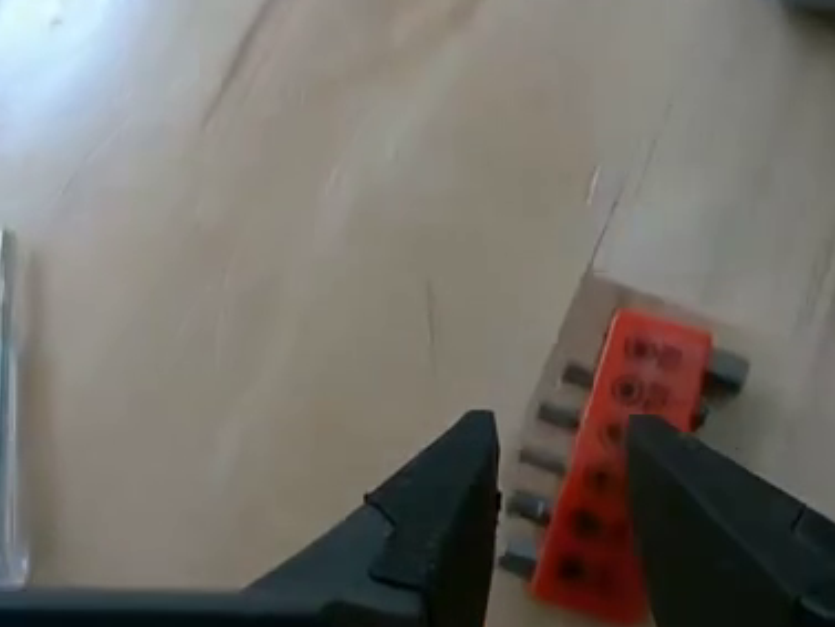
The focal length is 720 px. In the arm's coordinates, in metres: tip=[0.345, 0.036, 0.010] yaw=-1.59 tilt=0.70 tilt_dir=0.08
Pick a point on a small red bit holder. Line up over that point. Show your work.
Small red bit holder: at (616, 461)
Spot straight below the gripper: (559, 450)
Offset right in the image ≈ 0.009 m
Offset up in the image ≈ -0.002 m
Image right, in the arm's axes = (cos(yaw), sin(yaw)) = (cos(-1.59), sin(-1.59)) = (-0.019, -1.000)
Image up, in the arm's axes = (-sin(yaw), cos(yaw)) = (1.000, -0.019)
Move = offset right × image right + offset up × image up = 0.009 × (-0.019, -1.000) + (-0.002) × (1.000, -0.019) = (-0.002, -0.009) m
Target = tip + move = (0.345, 0.036) + (-0.002, -0.009) = (0.343, 0.027) m
Length of the move = √((-0.002)² + (-0.009)²) = 0.009 m
Lined up before the move (within 0.02 m)? 0.009 < 0.02, so yes
